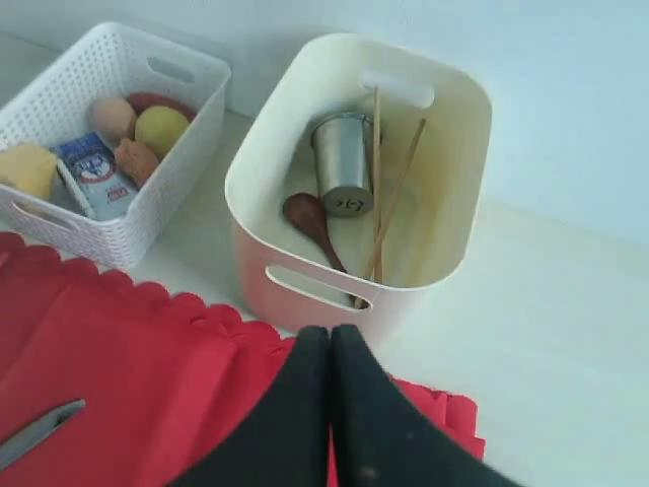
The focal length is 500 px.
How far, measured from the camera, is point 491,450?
0.41 metres

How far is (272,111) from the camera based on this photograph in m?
0.41

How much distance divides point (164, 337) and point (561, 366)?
0.35 metres

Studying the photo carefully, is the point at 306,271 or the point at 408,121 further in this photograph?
the point at 408,121

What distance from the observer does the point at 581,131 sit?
46.1 centimetres

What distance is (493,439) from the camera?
0.41m

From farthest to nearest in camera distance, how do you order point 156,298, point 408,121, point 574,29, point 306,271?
point 408,121 → point 156,298 → point 574,29 → point 306,271

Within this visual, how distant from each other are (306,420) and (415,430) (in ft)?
0.05

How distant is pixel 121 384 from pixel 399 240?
285mm

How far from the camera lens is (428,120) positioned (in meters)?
0.50

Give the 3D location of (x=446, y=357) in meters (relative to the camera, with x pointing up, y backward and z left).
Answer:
(-0.121, -0.451, -0.112)

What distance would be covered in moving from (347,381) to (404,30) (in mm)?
411

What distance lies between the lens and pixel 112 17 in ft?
1.79

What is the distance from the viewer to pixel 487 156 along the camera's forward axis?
0.39 metres

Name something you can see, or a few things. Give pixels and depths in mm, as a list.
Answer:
- cup (342,163): 479 mm

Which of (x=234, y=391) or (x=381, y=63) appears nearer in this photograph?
(x=234, y=391)

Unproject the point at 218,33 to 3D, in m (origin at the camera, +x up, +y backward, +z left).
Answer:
(0.193, -0.514, 0.106)

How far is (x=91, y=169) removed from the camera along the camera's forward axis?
451 mm
